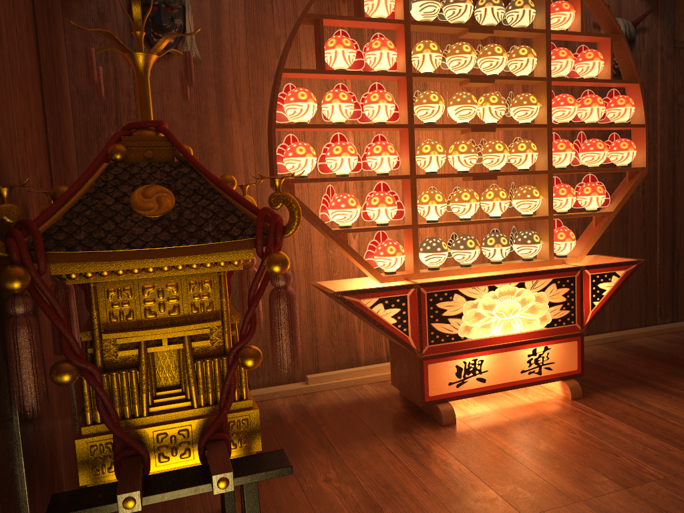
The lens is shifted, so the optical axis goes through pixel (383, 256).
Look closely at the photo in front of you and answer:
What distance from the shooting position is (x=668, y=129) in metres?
3.91

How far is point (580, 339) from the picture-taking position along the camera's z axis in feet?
9.39

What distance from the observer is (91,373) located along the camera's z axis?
1.18 meters

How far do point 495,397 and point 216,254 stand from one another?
1945 mm

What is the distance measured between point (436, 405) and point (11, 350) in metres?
1.82

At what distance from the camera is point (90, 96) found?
2683 mm

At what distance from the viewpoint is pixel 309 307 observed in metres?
3.14

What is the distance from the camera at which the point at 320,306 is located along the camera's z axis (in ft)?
10.4

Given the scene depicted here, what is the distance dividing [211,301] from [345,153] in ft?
4.14

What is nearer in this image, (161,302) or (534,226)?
(161,302)

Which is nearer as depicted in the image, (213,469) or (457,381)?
(213,469)

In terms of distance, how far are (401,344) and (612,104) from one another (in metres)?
1.66

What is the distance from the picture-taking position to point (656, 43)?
12.6ft

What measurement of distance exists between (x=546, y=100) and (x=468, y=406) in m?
1.50

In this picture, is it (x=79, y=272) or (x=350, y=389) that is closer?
(x=79, y=272)

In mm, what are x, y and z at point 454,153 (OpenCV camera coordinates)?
(325, -471, 2694)

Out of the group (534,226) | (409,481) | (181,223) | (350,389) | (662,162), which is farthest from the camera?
(662,162)

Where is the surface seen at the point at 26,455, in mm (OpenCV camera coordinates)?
(-775, 431, 1282)

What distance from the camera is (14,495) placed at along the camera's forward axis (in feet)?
3.93

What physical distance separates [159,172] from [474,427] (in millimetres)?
1756

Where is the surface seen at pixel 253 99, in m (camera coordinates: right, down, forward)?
(-0.65, -0.78, 2.94)

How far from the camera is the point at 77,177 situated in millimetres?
2666

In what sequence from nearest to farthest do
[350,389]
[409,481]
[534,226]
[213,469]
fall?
[213,469] < [409,481] < [350,389] < [534,226]
